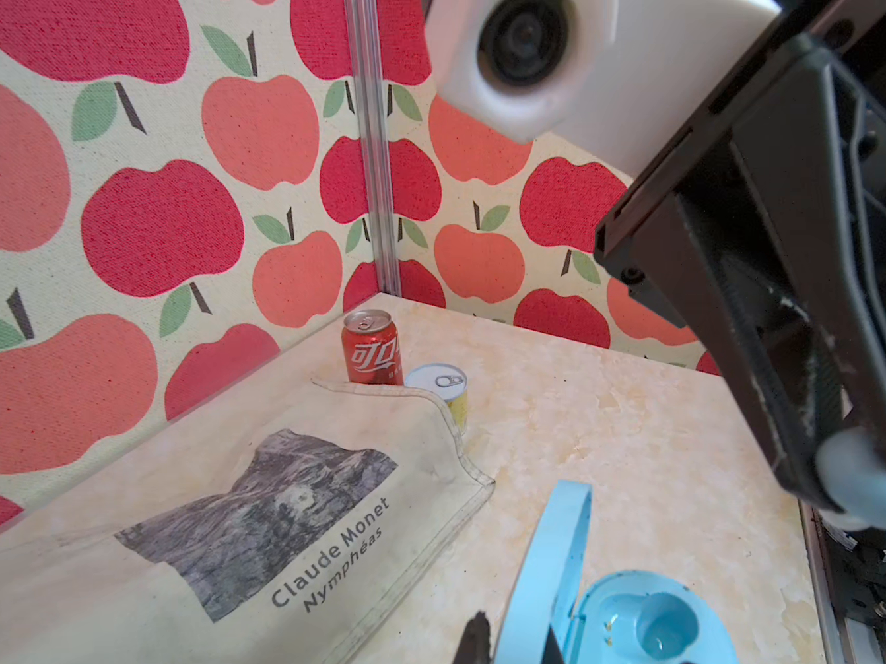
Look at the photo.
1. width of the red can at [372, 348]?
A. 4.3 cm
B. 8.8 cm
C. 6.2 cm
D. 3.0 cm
C.
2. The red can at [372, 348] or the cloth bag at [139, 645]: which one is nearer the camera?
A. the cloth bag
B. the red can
A.
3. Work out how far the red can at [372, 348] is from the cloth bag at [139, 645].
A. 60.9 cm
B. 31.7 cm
B.
